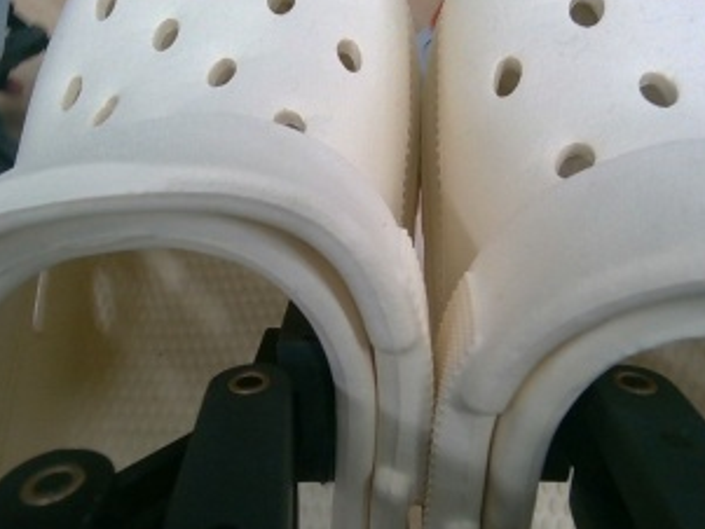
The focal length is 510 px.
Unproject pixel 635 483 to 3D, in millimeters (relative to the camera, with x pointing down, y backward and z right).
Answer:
(24, -55, 31)

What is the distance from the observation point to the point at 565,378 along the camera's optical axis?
0.209 ft

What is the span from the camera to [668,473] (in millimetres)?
53

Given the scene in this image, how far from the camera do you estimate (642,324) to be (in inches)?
2.39

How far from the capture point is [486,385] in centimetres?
6.5

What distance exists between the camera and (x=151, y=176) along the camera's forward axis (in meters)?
0.063

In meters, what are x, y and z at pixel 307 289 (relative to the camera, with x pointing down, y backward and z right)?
(0.003, -0.069, -0.006)

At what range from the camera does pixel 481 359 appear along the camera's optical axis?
6.4 centimetres

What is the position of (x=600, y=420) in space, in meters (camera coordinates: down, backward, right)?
(0.020, -0.064, 0.032)

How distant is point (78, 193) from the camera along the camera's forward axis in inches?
2.47

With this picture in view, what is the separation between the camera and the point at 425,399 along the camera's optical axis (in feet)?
0.235

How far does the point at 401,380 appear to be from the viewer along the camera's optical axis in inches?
2.78
